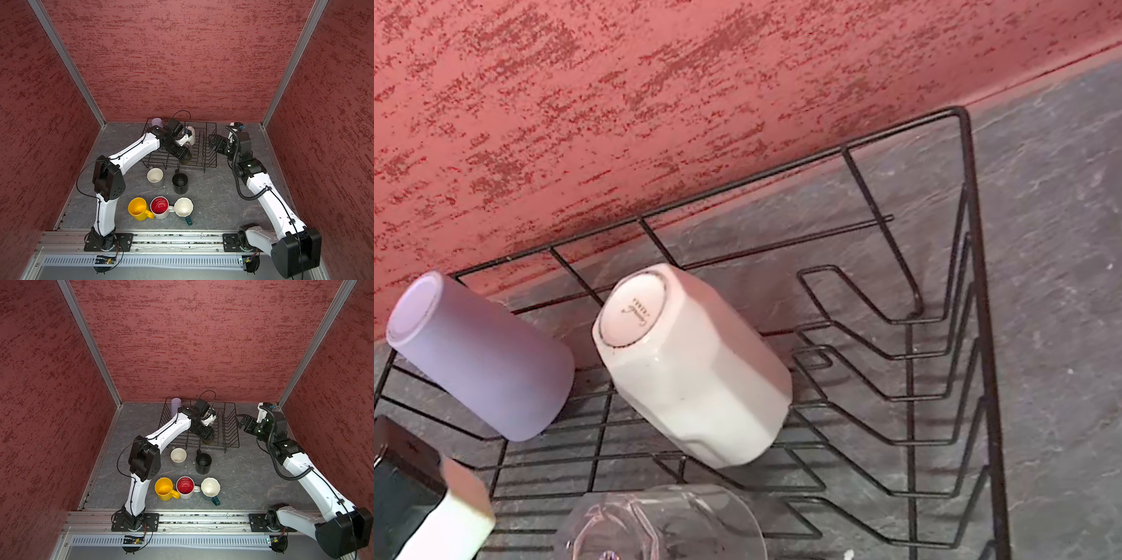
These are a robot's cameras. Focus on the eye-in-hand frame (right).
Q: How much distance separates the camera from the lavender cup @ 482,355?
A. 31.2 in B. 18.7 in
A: B
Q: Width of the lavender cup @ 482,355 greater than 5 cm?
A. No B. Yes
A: B
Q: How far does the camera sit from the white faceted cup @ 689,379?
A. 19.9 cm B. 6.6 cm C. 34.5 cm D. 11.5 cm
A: C
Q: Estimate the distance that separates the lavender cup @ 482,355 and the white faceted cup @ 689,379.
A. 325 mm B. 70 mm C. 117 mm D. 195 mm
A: D
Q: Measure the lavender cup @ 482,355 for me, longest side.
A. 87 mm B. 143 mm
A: B
